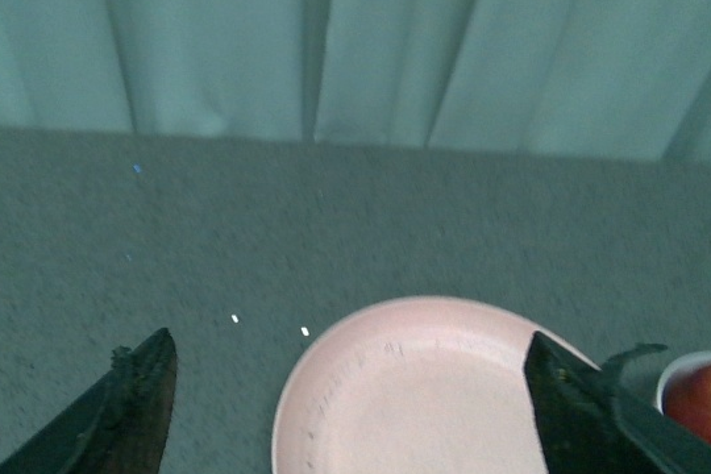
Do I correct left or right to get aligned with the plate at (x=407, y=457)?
Pretty sure it's right.
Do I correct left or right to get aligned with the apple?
Pretty sure it's right.
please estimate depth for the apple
Approximately 0.308 m.
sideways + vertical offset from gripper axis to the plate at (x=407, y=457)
The gripper should go 0.058 m right and 0.201 m down.
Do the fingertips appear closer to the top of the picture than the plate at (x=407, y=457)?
Yes.
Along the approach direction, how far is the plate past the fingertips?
0.137 m along the approach axis.
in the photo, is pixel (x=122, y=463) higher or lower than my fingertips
Pixel (x=122, y=463) is lower in the photo.
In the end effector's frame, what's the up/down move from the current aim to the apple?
Just 0.160 m down.
